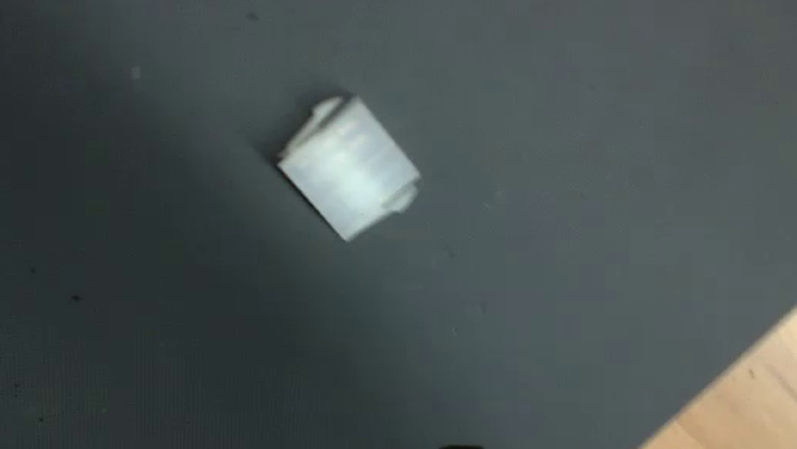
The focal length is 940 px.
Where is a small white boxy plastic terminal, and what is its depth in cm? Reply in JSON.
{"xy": [342, 160], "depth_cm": 22.8}
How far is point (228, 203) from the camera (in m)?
0.230
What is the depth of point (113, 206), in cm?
22.7
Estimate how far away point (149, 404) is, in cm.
24.3
